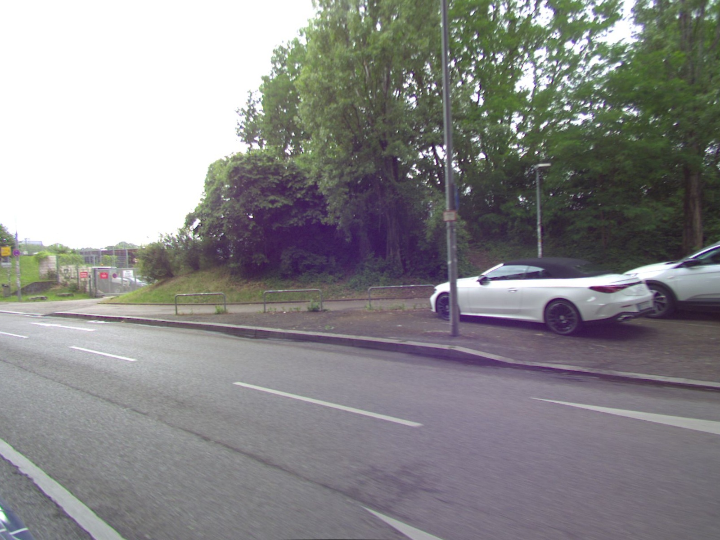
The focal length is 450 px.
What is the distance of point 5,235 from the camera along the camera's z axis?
40175mm

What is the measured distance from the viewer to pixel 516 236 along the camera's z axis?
69.0 feet

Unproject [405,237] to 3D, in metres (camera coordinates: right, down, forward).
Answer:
(1.87, -1.32, 18.85)

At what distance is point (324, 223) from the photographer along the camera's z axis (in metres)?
18.9

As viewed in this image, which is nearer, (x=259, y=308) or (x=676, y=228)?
(x=259, y=308)

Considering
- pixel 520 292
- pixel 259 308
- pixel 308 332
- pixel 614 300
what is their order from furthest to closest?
pixel 259 308 > pixel 308 332 > pixel 520 292 > pixel 614 300

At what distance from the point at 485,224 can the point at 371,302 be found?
7.85 meters

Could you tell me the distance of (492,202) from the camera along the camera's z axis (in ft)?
71.1

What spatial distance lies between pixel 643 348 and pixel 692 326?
6.70ft

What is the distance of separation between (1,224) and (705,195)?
5203 centimetres

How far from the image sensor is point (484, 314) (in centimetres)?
1022

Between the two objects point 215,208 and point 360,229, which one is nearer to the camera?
point 215,208

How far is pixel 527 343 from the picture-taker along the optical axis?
831cm

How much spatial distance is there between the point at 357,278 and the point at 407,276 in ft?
6.97

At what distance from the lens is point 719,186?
70.2 ft

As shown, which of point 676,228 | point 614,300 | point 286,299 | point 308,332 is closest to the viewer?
point 614,300

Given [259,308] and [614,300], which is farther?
[259,308]

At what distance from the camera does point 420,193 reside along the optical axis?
17.9 m

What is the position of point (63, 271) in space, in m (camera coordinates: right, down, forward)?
(-22.31, 0.07, 32.68)

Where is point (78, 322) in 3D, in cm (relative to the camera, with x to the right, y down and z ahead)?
(-1079, 195, 1671)

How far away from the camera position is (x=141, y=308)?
19518 millimetres

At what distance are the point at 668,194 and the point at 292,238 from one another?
17754mm

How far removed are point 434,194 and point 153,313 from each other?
11.9 metres
